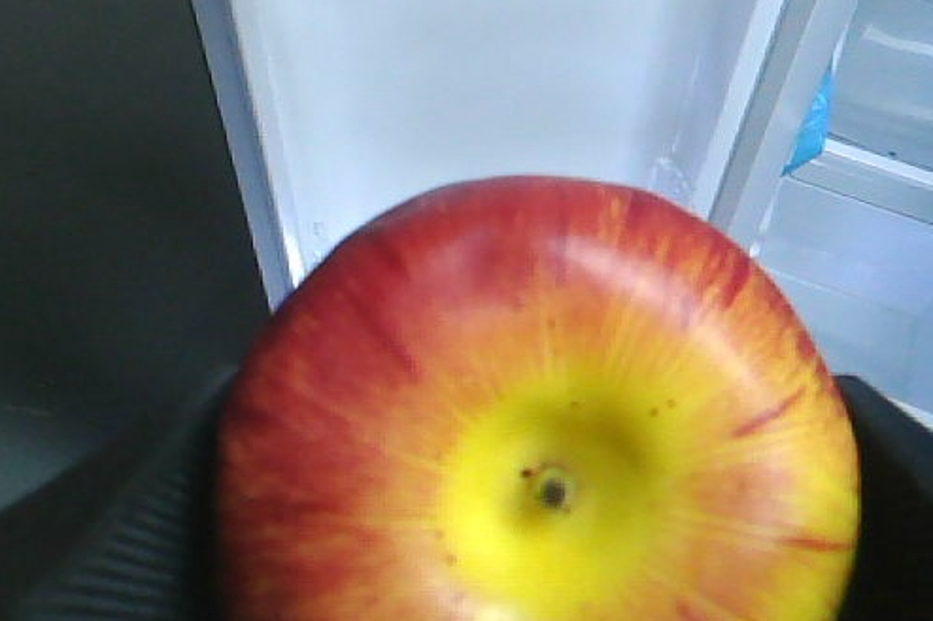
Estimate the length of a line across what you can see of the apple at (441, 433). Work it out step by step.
Physical size ~ 6.5 cm
Edges: (221, 433), (850, 433)
Size in pixels = 850 - 221 = 629 px
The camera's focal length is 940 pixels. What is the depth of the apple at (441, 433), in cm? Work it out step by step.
Distance from the camera = focal length * physical size / size in pixels = 940 * 6.5 / 629 = 9.7 cm
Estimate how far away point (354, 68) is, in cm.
54.7
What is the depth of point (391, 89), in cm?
56.6
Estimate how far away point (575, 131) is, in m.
0.64
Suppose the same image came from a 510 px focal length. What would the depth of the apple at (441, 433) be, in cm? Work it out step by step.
Distance from the camera = focal length * physical size / size in pixels = 510 * 6.5 / 629 = 5.3 cm
